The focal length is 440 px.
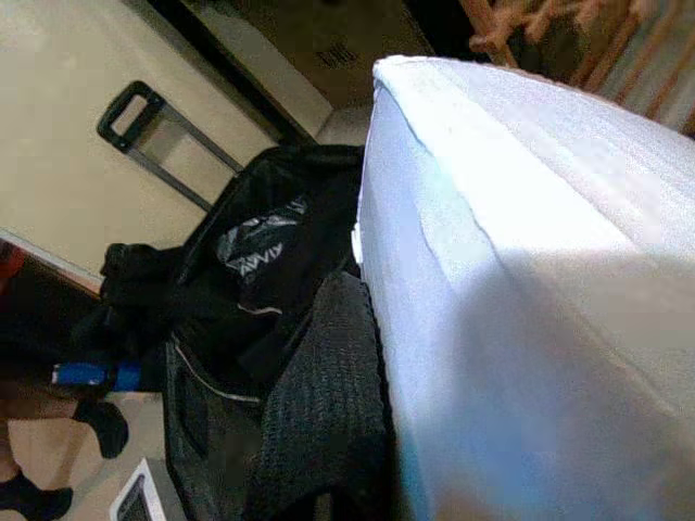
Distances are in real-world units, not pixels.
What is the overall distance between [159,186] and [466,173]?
0.978m

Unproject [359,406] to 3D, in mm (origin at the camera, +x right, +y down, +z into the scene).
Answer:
(2, 21, 62)

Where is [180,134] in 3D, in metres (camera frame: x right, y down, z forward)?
(-0.352, -0.263, 0.940)

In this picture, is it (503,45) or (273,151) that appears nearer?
(503,45)

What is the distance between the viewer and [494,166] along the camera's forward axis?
66mm

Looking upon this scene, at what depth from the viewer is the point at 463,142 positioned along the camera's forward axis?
6.9cm

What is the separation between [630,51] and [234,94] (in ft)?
2.511

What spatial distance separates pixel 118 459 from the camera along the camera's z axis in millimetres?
951

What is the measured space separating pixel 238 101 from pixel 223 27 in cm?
15.3

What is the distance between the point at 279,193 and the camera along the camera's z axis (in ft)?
2.586

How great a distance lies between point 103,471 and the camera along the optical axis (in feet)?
3.163

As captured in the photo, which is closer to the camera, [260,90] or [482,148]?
[482,148]

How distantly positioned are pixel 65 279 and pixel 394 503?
1018 millimetres

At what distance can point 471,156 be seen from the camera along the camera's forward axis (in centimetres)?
6.7

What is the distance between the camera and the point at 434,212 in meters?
0.068

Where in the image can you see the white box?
(521, 272)

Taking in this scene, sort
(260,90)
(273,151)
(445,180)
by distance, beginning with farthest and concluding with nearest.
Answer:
(260,90), (273,151), (445,180)

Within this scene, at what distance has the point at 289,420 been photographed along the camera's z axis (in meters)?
0.061
